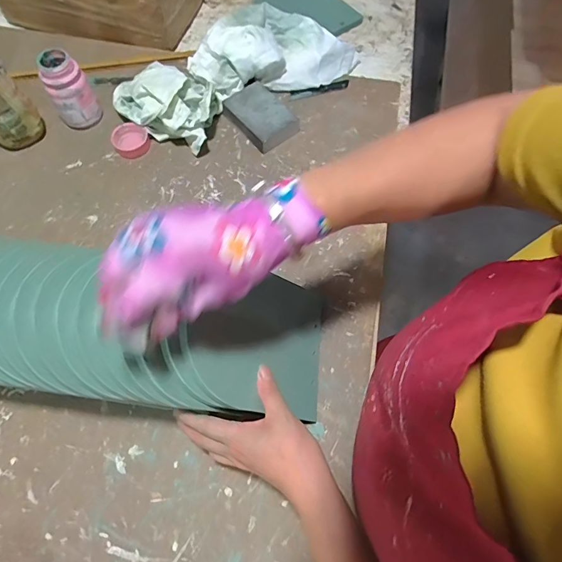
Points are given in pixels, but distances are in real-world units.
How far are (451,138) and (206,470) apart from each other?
14.98 inches

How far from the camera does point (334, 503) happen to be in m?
0.300

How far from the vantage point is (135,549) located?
35.7cm

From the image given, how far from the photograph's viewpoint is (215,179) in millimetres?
544

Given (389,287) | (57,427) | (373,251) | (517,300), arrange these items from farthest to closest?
(389,287), (373,251), (57,427), (517,300)

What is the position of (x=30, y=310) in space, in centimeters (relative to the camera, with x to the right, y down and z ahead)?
(-21.6, 2.5, 31.9)

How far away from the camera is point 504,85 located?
1.782 metres

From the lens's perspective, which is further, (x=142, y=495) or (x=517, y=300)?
(x=142, y=495)

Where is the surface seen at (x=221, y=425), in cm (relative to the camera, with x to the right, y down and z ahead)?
(-5.4, 13.2, 33.6)

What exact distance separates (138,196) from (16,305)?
254mm

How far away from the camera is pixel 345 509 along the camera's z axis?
0.983ft

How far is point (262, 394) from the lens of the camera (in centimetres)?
34.9

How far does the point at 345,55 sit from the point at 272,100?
16.0 centimetres

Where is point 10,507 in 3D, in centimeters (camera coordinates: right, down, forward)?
(-27.6, 23.2, 36.7)

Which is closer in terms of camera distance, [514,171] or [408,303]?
[514,171]

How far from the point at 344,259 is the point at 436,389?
1.051 ft

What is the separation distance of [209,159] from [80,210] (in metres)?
0.194

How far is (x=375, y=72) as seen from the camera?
67.6cm

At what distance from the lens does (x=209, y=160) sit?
55.9 cm

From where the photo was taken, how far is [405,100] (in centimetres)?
62.7

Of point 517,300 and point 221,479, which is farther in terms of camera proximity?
point 221,479

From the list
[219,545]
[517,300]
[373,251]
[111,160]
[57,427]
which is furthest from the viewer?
[111,160]

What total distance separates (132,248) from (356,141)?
17.26 inches
